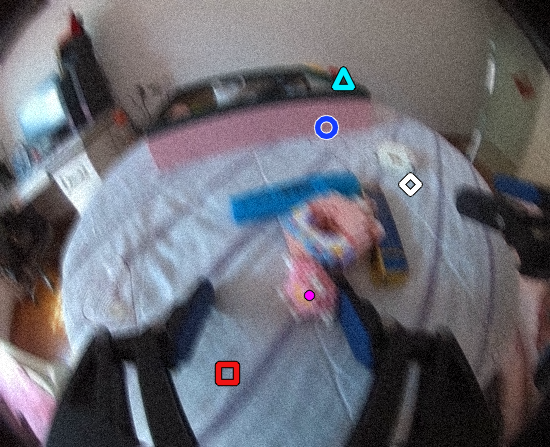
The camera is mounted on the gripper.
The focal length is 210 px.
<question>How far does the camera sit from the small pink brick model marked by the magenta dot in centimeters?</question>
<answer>9.7 cm</answer>
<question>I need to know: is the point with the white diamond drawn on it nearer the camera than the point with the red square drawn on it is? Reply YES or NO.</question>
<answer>NO</answer>
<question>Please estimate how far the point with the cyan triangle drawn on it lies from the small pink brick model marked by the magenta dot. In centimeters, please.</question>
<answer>158.2 cm</answer>
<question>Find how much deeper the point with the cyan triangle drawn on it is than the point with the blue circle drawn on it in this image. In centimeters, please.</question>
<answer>91.3 cm</answer>
